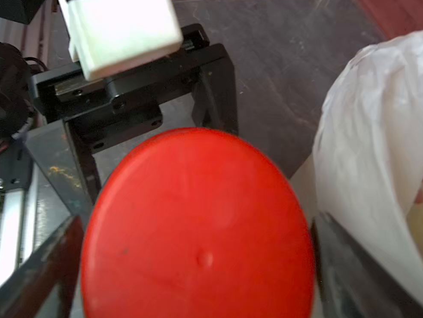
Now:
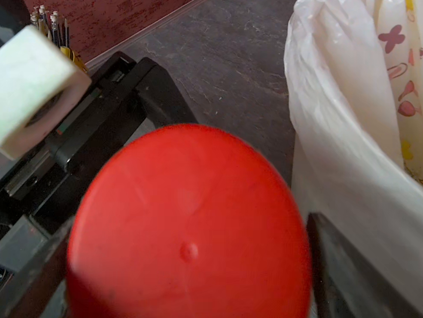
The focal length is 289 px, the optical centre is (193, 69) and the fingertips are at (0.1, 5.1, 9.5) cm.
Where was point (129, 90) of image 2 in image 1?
[194, 65]
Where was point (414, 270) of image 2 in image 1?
out of view
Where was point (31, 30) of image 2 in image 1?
out of view
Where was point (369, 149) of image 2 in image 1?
[395, 220]
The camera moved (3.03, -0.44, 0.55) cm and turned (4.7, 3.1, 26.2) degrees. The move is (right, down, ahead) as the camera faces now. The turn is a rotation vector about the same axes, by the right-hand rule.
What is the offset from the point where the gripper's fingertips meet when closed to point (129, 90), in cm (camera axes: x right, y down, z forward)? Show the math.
Match in image 1: (194, 65)
Lens distortion: small
With the camera's turn undone = (194, 65) rotated by (-4.7, -3.1, -26.2) degrees = (182, 91)
Disparity in x = 182 - 129 = 53 px
Pixels from centre = 182 - 193 = -11 px
Depth = (focal length * move right - pixels from centre * move ahead) / disparity = (289 * 3.03 - (-11) * 0.55) / 53 = (875.67 - (-6.05)) / 53 = 881.72 / 53 = 16.6 cm
Right of the camera = (x - centre x) * depth / focal length = (129 - 193) * 16.6 / 289 = -3.7 cm
Down from the camera = (y - centre y) * depth / focal length = (90 - 69) * 16.6 / 289 = 1.2 cm
Offset = (right, down, depth) - fingertips = (-3.7, 1.2, 16.6) - (0.1, 5.1, 9.5) = (-3.8, -3.9, 7.1) cm
Would closing now pinch that exact spot? no
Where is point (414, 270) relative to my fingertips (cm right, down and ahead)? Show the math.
Match in image 1: out of view, so can't triangulate
Depth by eye ≈ 15.3 cm
Right of the camera ≈ 11.7 cm
Down from the camera ≈ 9.9 cm
Offset = (right, down, depth) - fingertips = (11.7, 9.9, 15.3) - (0.1, 5.1, 9.5) = (11.6, 4.8, 5.8) cm
Would closing now pinch that exact spot? no
